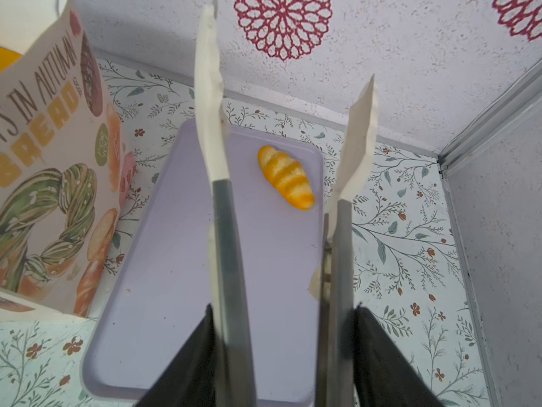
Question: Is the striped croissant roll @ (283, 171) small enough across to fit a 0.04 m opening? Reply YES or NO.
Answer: NO

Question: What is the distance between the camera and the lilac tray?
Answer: ~0.312 m

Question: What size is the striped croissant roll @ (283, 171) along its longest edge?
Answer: ~0.128 m

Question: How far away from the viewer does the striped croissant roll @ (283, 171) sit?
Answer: ~0.421 m

